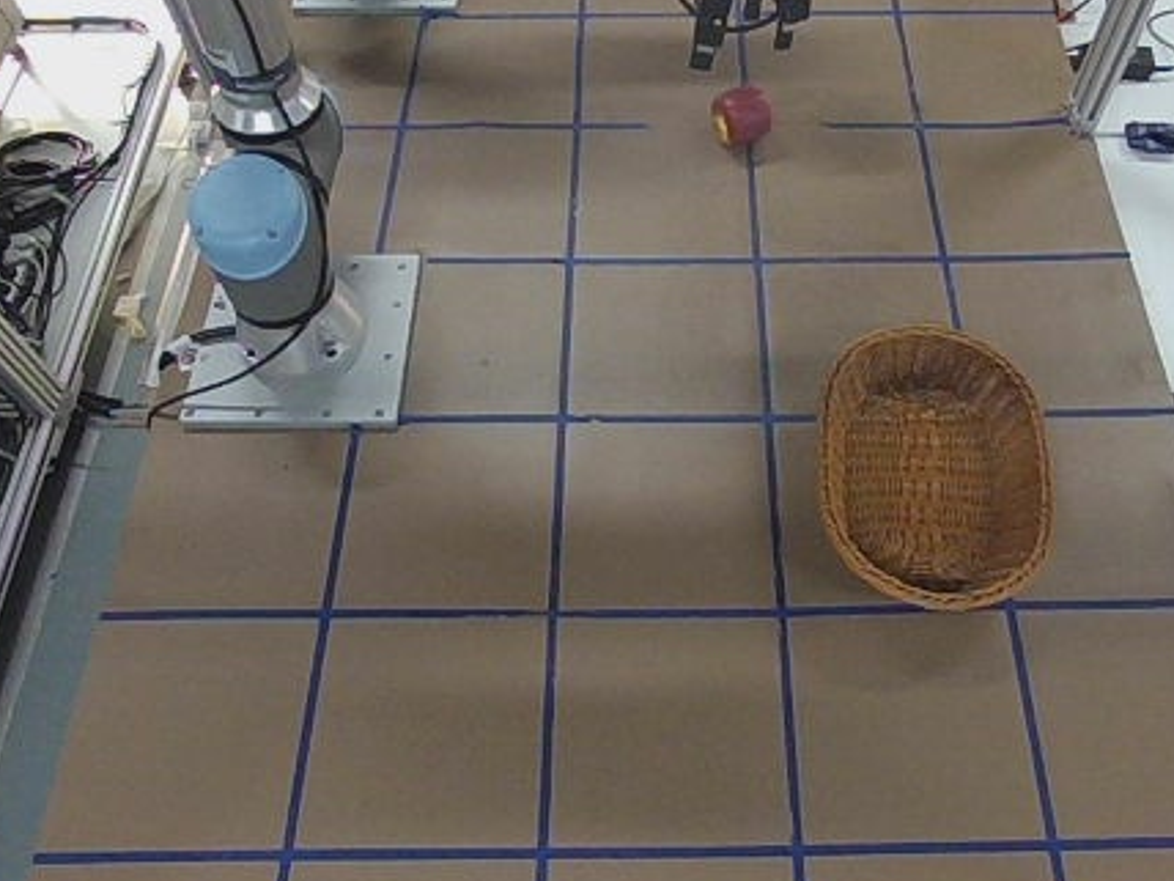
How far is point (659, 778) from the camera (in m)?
0.980
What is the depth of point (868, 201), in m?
1.348
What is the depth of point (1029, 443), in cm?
109.4
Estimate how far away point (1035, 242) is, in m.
1.309
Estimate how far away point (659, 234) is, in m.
1.324
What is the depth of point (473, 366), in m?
1.221
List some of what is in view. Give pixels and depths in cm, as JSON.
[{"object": "woven wicker basket", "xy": [936, 467], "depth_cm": 112.6}]
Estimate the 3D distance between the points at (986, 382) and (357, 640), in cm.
74.2
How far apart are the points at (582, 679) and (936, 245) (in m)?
0.721
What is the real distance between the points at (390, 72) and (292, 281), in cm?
55.5
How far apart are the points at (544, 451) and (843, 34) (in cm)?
83.1
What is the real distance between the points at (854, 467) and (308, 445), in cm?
62.3
